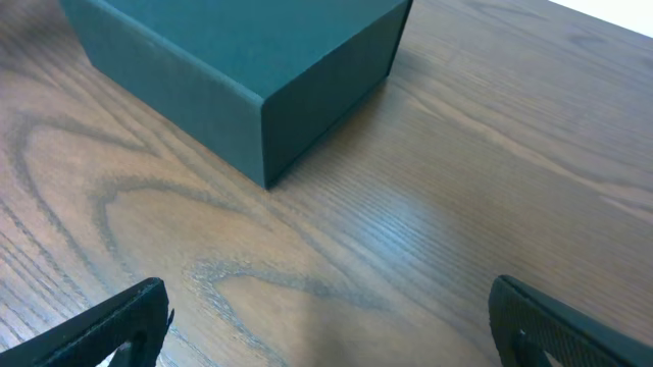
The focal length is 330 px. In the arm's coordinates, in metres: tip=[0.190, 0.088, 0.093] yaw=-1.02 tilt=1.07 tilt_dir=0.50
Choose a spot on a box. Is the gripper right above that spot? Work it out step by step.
Box: at (255, 69)
Going straight down, the gripper lands at: (304, 361)
Error right in the picture: about -0.038 m
Error up in the picture: about 0.130 m
Picture right, in the arm's axes = (cos(yaw), sin(yaw)) = (cos(-1.02), sin(-1.02)) = (0.523, -0.852)
Picture up, in the arm's axes = (-sin(yaw), cos(yaw)) = (0.852, 0.523)
Move = error right * picture right + error up * picture up = -0.038 * (0.523, -0.852) + 0.130 * (0.852, 0.523) = (0.091, 0.100) m
Target = tip + move = (0.190, 0.088) + (0.091, 0.100) = (0.281, 0.188) m
Distance to move = sqrt(0.091^2 + 0.100^2) = 0.135 m
Lined up (within 0.02 m)? 0.135 >= 0.02, so no
